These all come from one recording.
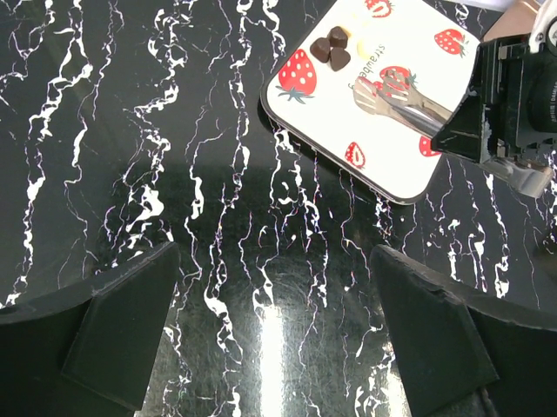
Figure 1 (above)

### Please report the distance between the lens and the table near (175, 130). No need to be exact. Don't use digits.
Forty-three centimetres.

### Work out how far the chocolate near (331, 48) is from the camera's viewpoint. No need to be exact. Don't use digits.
Fifty-one centimetres.

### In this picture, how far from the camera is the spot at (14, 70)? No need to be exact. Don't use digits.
Forty-one centimetres.

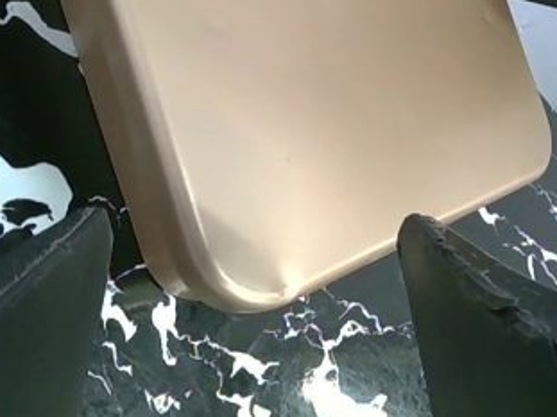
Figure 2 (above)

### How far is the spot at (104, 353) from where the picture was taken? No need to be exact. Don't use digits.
Twenty-two centimetres.

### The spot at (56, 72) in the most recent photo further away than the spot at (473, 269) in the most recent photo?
Yes.

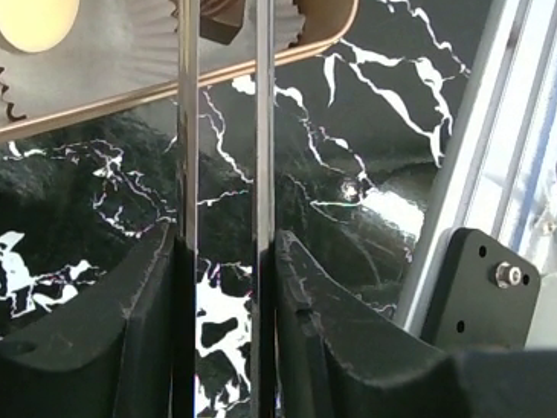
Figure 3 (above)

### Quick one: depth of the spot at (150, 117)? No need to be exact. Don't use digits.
Twenty-two centimetres.

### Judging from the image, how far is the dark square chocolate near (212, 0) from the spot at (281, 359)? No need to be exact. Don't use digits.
Fourteen centimetres.

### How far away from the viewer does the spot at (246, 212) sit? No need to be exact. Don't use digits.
Twenty-five centimetres.

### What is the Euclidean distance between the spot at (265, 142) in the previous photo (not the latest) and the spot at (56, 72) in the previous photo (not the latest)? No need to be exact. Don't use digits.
Eight centimetres.

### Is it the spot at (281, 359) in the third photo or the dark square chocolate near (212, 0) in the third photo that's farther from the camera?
The dark square chocolate near (212, 0) in the third photo.

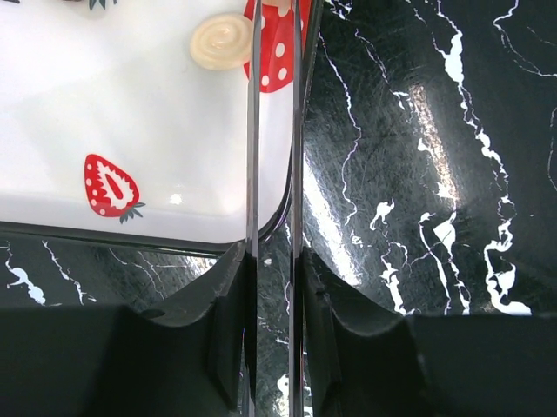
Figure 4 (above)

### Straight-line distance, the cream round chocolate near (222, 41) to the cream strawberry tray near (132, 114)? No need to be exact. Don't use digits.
Seven centimetres.

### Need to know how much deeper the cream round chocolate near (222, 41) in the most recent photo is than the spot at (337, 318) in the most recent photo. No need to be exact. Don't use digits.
Twelve centimetres.

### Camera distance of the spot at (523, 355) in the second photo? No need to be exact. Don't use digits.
Nine centimetres.

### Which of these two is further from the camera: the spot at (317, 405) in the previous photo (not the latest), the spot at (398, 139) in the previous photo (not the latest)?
The spot at (398, 139) in the previous photo (not the latest).

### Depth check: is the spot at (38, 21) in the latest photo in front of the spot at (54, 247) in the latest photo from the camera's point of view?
Yes.

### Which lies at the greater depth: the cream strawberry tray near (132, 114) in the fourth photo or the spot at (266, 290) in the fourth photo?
The spot at (266, 290) in the fourth photo.

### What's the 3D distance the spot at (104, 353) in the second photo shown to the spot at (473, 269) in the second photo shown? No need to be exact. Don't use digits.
Fourteen centimetres.

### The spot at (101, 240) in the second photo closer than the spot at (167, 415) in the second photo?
Yes.

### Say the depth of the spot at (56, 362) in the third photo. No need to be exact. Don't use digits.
Seven centimetres.

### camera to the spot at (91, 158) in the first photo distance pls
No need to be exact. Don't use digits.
Forty centimetres.

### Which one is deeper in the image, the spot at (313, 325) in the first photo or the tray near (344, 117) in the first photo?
The tray near (344, 117) in the first photo.

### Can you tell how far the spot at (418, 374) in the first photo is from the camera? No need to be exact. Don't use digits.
Ten centimetres.

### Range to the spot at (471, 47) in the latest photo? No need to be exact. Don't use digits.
Twenty centimetres.

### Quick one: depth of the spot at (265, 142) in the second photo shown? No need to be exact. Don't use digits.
Eighteen centimetres.

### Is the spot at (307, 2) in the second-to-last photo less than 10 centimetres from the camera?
No.

